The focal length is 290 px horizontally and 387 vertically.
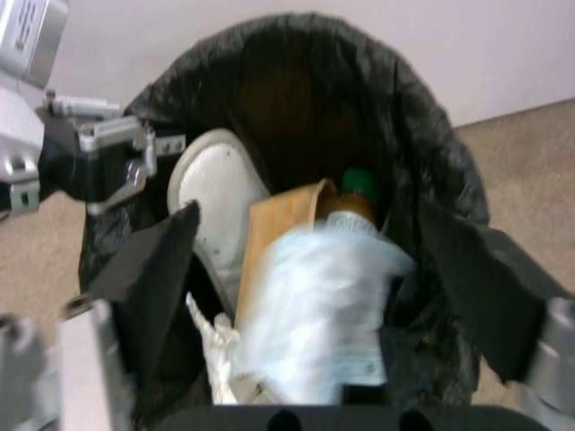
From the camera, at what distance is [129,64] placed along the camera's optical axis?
404mm

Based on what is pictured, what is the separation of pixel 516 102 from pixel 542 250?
9.75 inches

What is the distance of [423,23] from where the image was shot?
0.451 meters

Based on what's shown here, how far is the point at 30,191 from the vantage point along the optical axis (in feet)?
0.499

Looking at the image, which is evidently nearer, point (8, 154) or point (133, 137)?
point (8, 154)

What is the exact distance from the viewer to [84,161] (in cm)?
15.6

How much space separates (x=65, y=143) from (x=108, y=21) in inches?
10.88

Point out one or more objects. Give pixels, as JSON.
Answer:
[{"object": "white slipper", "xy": [215, 198]}, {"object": "green-capped bottle", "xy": [358, 183]}, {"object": "brown cardboard scrap", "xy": [280, 230]}]

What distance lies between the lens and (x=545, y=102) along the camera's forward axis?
670 mm

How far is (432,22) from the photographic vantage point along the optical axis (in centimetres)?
45.2

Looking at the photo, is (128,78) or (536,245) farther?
(536,245)

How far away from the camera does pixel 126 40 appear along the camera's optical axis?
38.1cm

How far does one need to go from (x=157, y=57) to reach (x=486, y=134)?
75.0 centimetres

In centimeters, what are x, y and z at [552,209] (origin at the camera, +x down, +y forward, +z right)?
(-1.0, 65.1, 58.8)

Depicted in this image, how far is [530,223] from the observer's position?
0.642 metres

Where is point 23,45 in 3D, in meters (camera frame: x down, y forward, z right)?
(-0.066, 0.151, -0.139)

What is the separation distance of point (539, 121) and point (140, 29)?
89.5 cm
